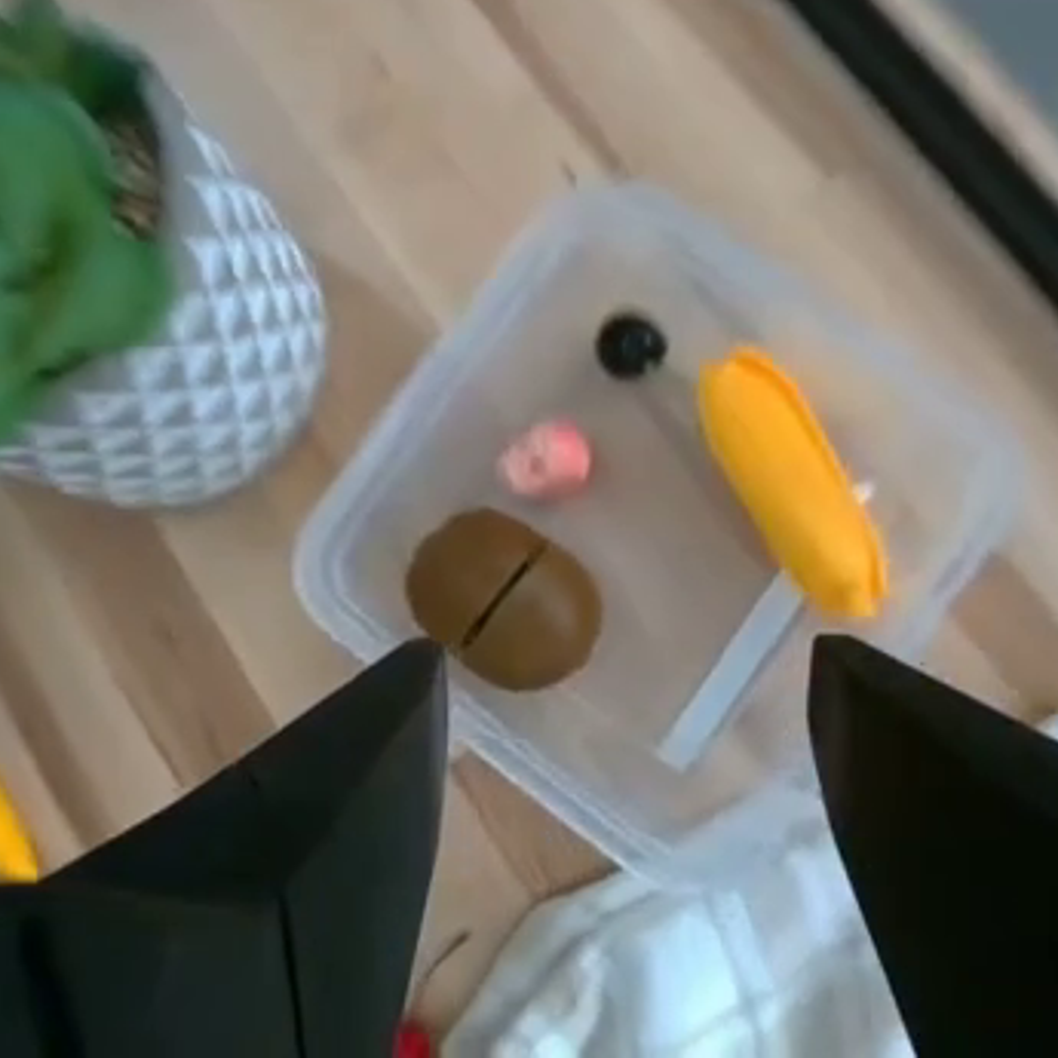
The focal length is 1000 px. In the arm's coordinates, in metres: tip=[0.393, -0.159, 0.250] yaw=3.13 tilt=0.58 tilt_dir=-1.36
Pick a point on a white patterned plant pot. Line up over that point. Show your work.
White patterned plant pot: at (170, 418)
Where the gripper would land: (679, 707)
Error right in the image ~ -0.148 m
Error up in the image ~ 0.083 m
Image right, in the arm's axes = (cos(yaw), sin(yaw)) = (cos(3.13), sin(3.13)) = (-1.000, 0.012)
Image up, in the arm's axes = (-sin(yaw), cos(yaw)) = (-0.012, -1.000)
Move = error right * image right + error up * image up = -0.148 * (-1.000, 0.012) + 0.083 * (-0.012, -1.000) = (0.147, -0.085) m
Goal = tip + move = (0.393, -0.159) + (0.147, -0.085) = (0.540, -0.244) m
Length of the move = sqrt(0.147**2 + (-0.085)**2) = 0.170 m
Lined up before moving (within 0.02 m)? 0.170 >= 0.02, so no
